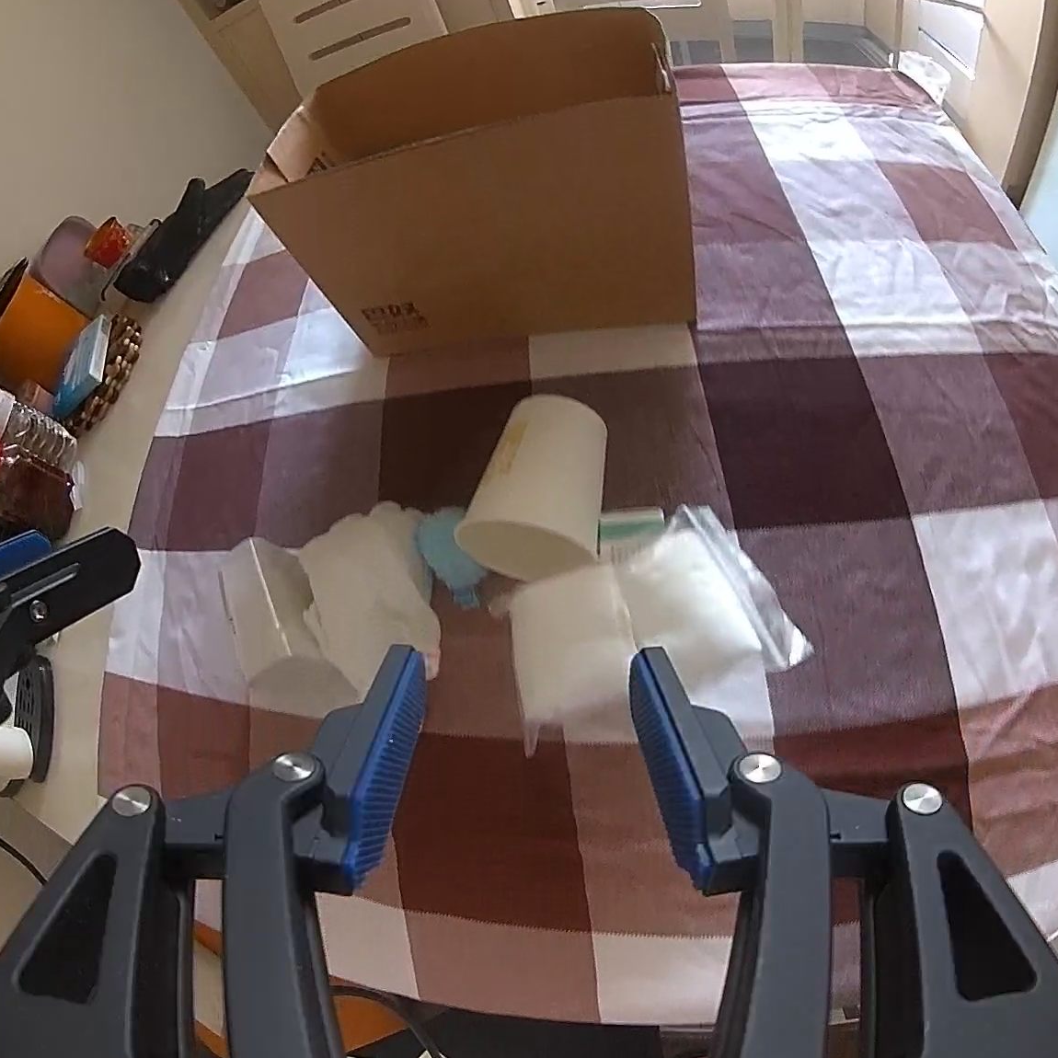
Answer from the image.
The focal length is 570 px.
<question>Would a sleeve tailored to the cardboard carton at column 487, row 182 be too loose on the paper cup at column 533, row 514? Return JSON.</question>
<answer>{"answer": "yes"}</answer>
<question>At the same distance, could all of the cardboard carton at column 487, row 182 be captured in a frame sized to just contain the paper cup? Return JSON.</question>
<answer>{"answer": "no"}</answer>
